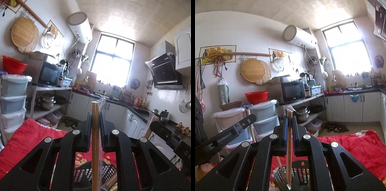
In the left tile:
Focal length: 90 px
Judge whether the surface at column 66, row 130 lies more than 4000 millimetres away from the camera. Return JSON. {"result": false}
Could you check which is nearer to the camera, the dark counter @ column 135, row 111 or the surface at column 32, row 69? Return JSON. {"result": "surface at column 32, row 69"}
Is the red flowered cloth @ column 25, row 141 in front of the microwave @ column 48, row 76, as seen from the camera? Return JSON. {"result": true}
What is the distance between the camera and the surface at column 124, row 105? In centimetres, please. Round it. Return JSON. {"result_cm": 189}
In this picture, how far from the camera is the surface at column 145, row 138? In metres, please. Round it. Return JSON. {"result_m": 0.07}
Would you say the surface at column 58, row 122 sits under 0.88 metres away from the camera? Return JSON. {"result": false}
